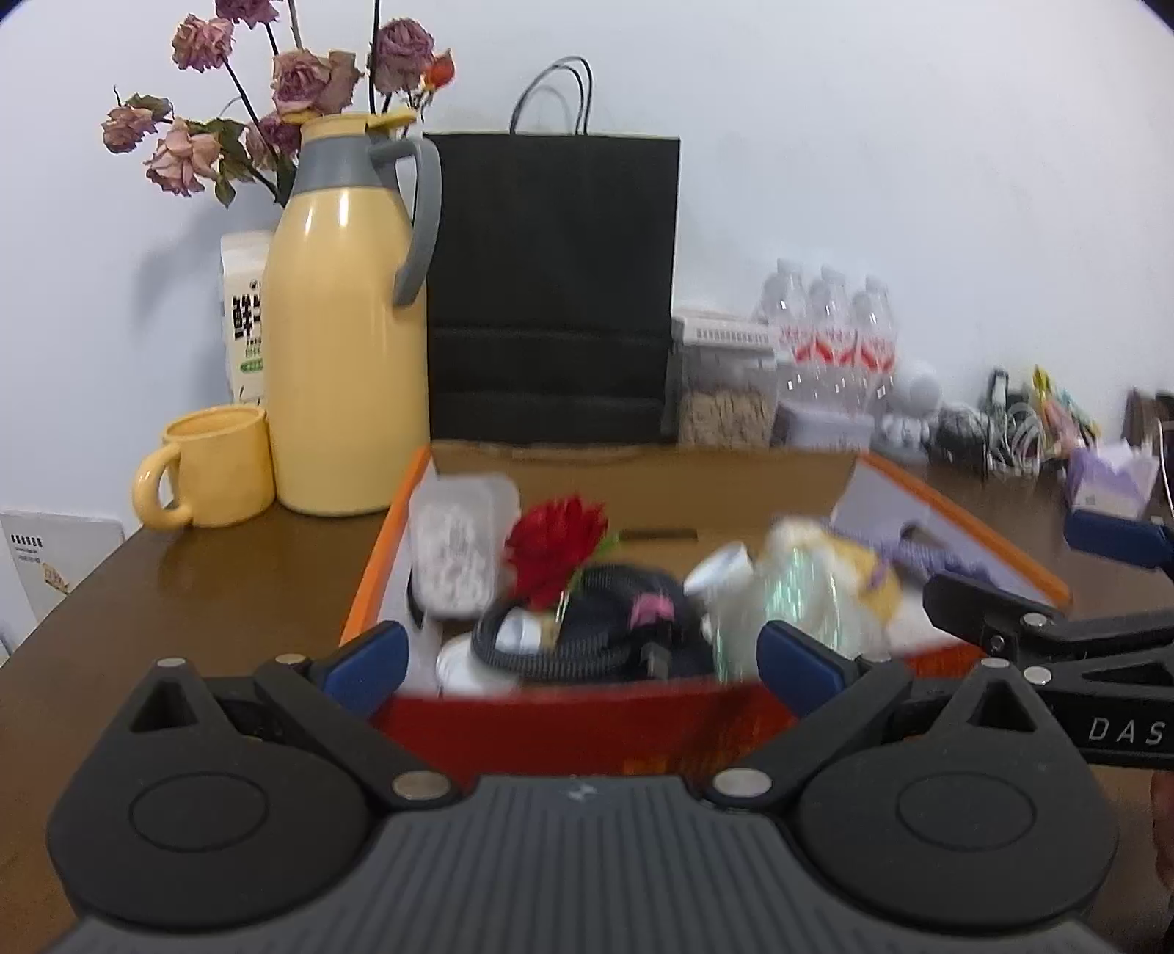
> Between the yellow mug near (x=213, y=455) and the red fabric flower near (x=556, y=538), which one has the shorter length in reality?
The red fabric flower
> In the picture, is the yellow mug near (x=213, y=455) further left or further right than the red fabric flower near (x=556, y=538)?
Left
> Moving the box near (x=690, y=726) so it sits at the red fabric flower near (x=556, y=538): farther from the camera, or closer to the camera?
Farther
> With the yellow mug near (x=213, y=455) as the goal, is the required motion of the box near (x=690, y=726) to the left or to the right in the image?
Left
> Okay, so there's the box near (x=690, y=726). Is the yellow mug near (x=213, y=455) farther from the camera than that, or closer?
Farther
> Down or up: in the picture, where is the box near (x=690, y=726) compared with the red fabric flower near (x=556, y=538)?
Down
